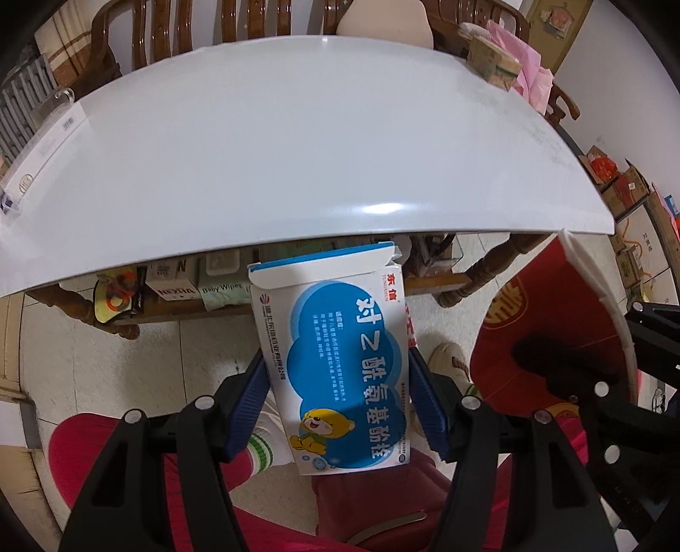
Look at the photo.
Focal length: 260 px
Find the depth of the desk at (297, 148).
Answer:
18.1 cm.
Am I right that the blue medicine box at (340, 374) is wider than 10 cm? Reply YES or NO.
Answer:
NO.
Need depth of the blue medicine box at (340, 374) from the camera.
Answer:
10.2 cm.
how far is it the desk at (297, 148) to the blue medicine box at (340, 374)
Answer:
16.6 cm.
